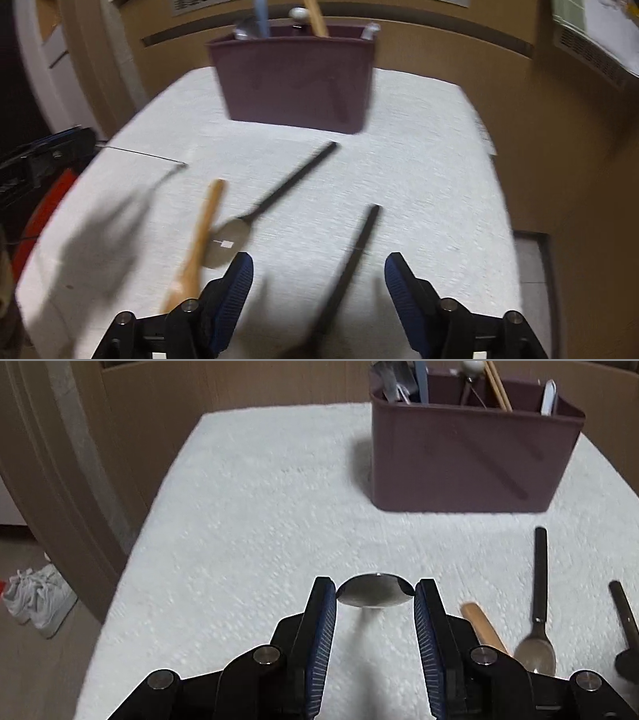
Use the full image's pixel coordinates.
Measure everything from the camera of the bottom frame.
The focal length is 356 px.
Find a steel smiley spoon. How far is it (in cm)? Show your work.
Pixel: (376, 590)
Opposite edges: (375, 572), (375, 607)
Span in pixels = 607 - 572 = 35 px
Physical span ≈ 1.3 cm
Distance from the camera = focal length * physical span / span in pixels = 356 * 1.3 / 35 = 13.2 cm
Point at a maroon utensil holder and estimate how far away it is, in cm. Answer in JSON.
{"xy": [471, 455], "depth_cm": 27.7}
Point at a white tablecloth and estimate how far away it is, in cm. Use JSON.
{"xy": [256, 507], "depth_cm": 31.1}
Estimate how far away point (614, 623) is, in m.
0.220
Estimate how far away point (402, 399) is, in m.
0.309
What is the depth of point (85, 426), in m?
0.431
